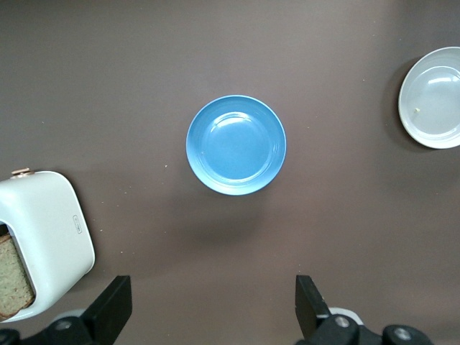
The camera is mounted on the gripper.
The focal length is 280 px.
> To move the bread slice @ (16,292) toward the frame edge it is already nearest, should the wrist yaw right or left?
right
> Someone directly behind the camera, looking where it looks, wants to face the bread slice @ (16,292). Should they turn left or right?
left
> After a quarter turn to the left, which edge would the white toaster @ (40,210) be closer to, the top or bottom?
bottom
